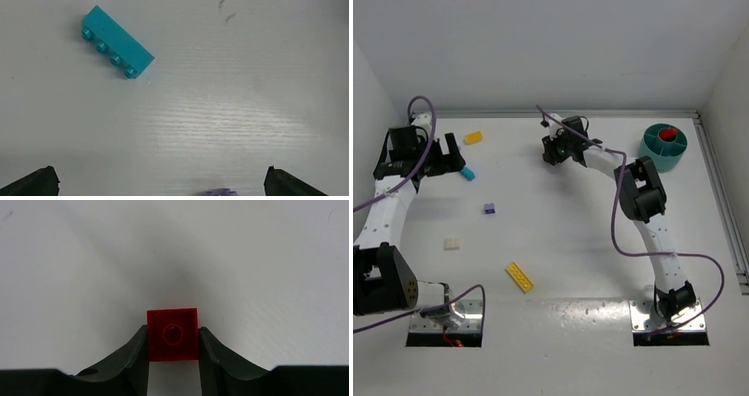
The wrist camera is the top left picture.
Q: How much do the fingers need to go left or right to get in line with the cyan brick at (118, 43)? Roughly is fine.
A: Left by 4cm.
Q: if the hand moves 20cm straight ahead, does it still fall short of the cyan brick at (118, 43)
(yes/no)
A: No.
